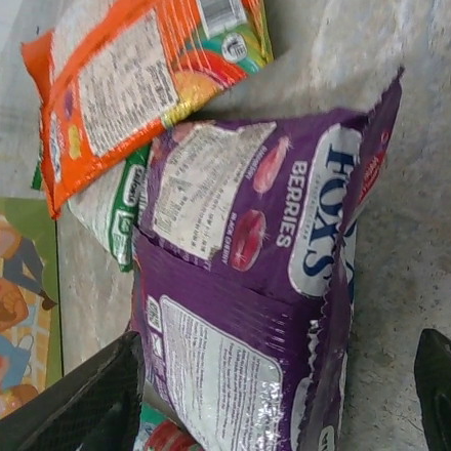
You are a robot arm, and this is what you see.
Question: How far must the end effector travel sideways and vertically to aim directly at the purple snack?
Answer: Left 1.1 cm / up 1.3 cm

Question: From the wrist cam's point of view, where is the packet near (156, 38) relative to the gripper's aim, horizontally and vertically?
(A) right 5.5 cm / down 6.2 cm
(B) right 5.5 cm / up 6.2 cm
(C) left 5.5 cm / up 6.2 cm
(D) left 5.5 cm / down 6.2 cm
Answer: (C) left 5.5 cm / up 6.2 cm

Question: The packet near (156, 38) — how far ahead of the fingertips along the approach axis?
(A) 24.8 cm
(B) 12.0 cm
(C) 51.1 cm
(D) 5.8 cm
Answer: (B) 12.0 cm

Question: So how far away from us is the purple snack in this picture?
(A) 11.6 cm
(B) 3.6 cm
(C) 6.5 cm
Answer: (A) 11.6 cm

